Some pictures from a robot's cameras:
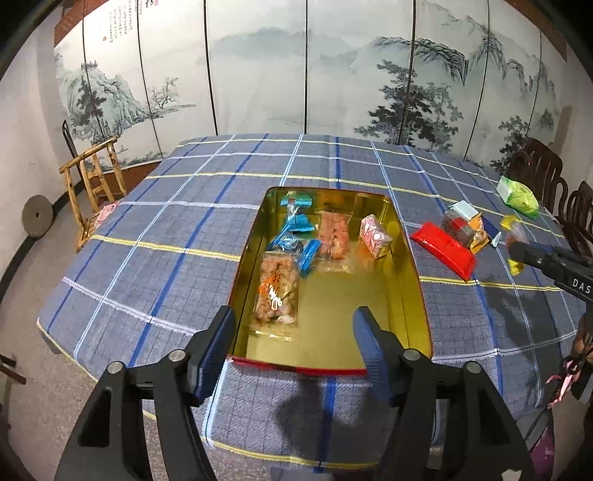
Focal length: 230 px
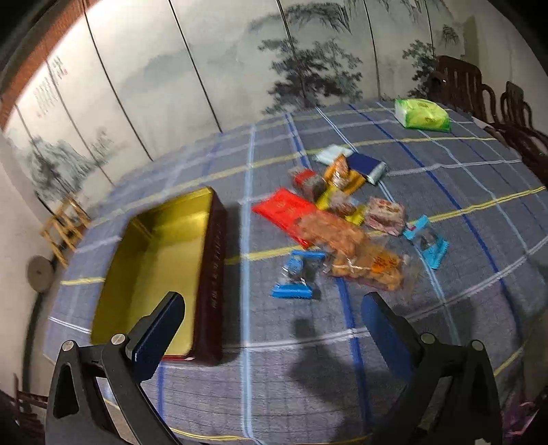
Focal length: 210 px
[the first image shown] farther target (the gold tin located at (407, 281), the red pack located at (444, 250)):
red pack
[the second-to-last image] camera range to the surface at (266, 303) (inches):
8.6
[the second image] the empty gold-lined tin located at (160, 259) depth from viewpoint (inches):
11.6
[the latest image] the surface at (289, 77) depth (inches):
34.1
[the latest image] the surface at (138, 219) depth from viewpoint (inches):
12.6
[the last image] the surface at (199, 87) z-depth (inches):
34.1
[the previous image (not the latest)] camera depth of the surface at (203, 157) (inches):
20.4
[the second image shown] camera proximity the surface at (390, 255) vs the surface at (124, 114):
surface at (390, 255)
